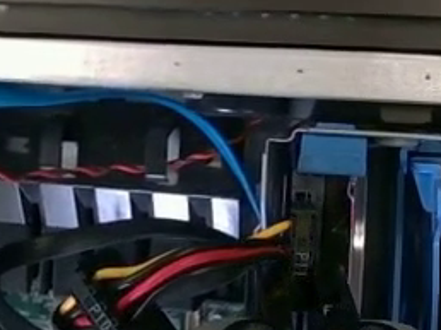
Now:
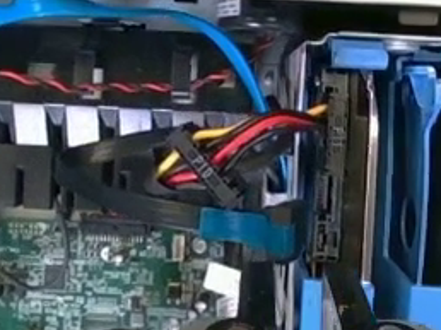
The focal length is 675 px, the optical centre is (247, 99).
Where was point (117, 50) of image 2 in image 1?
[87, 126]
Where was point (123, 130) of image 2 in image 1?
[102, 213]
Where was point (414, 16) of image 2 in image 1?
[399, 113]
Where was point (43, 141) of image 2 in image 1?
[20, 219]
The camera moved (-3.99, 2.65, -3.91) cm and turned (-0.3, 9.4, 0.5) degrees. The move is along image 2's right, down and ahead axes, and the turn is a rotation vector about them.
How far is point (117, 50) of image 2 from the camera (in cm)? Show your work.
Same point in image 1: (87, 126)
Lens distortion: small
Without the rotation = (87, 126) rotated by (0.3, -9.4, -0.5) degrees = (-36, 126)
Shift in x = -36 − 117 = -153 px
Pixels from centre = -36 − 247 = -283 px
Depth = (focal length × move right − pixels from centre × move ahead) / shift = (675 × (-3.99) − (-283) × (-3.91)) / (-153) = (-2693.25 − 1106.53) / (-153) = -3799.78 / (-153) = 24.8 cm
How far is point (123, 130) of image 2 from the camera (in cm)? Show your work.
Same point in image 1: (102, 213)
Lens distortion: small
Without the rotation = (102, 213) rotated by (0.3, -9.4, -0.5) degrees = (-18, 217)
Shift in x = -18 − 123 = -141 px
Pixels from centre = -18 − 247 = -265 px
Depth = (focal length × move right − pixels from centre × move ahead) / shift = (675 × (-3.99) − (-265) × (-3.91)) / (-141) = (-2693.25 − 1036.15) / (-141) = -3729.4 / (-141) = 26.4 cm
